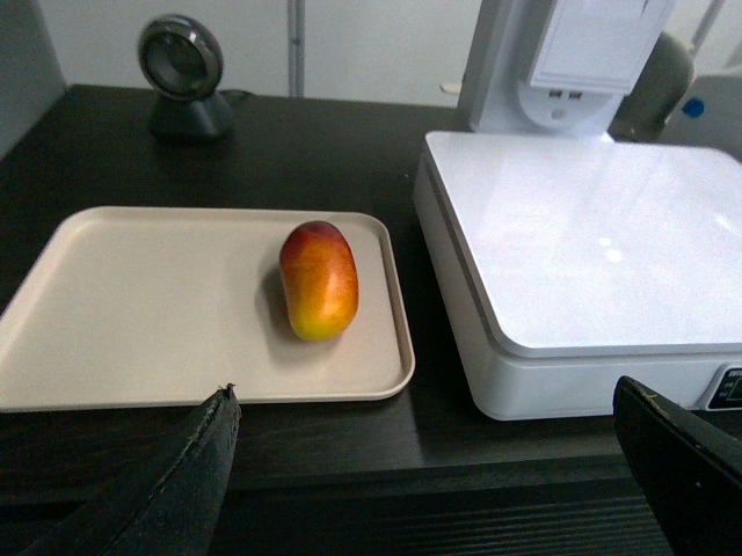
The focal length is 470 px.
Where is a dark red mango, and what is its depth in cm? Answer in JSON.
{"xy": [318, 279], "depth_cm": 34.8}
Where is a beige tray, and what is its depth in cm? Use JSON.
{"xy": [138, 300], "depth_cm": 38.1}
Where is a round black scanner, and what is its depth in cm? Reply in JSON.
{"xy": [184, 75], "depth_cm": 54.4}
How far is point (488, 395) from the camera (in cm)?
30.8
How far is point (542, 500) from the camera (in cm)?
35.7
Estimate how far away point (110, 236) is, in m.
0.433
